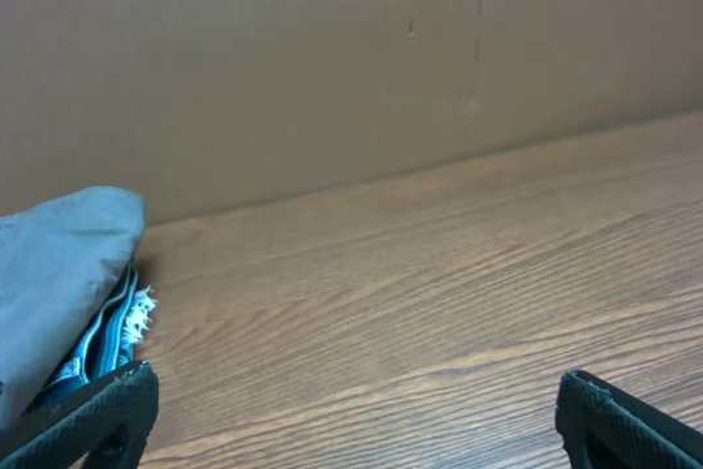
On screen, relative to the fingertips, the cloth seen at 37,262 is higher.
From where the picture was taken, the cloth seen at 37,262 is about 36.1 centimeters away.
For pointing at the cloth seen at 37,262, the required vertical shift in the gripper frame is down.
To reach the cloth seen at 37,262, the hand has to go left.
